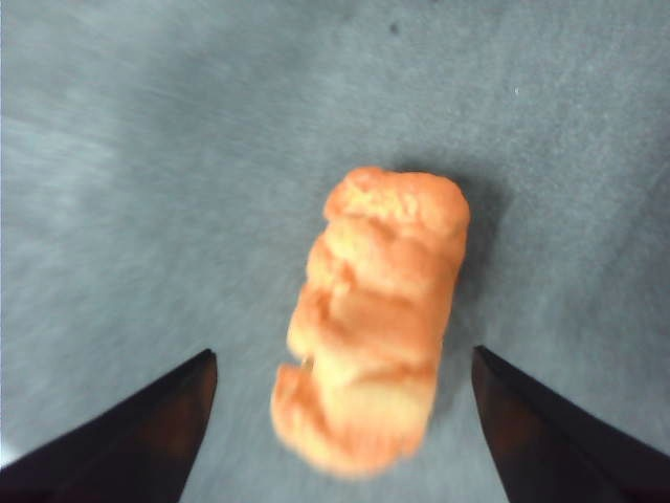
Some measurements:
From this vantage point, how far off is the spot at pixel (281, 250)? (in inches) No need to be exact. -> Depth: 9 inches.
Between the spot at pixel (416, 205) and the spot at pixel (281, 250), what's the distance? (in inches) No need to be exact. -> Estimated: 3 inches.
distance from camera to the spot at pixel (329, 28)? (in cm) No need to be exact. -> Maybe 23 centimetres.
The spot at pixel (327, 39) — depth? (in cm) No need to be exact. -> I'd estimate 23 centimetres.
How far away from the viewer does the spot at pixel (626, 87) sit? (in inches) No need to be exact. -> The camera is 7 inches from the spot at pixel (626, 87).
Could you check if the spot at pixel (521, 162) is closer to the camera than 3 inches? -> Nope.
